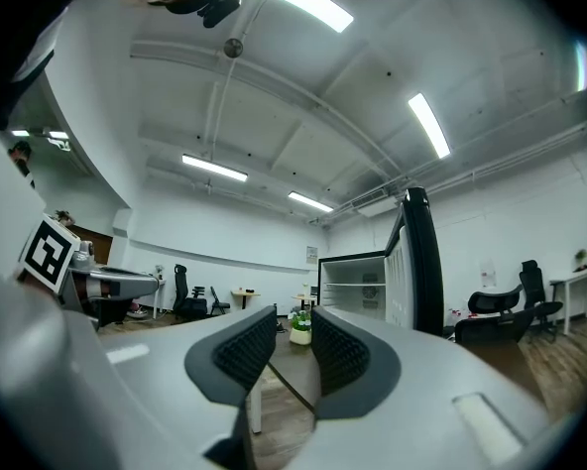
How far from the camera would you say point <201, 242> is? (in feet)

10.4

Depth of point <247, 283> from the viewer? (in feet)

11.6

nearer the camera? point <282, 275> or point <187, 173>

point <187, 173>

